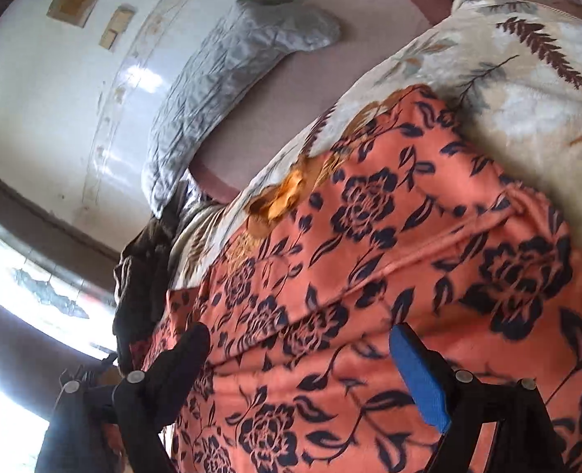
From the lens, point x=271, y=344 is about 227 mm away.
From the lens, the grey quilted pillow seen at x=219, y=86 is about 416 mm away.
From the lens, the pinkish sheet seen at x=292, y=98 is about 470 mm away.
From the lens, point x=109, y=97 is about 670 mm away.
From the lens, point x=298, y=371 is about 157 mm away.
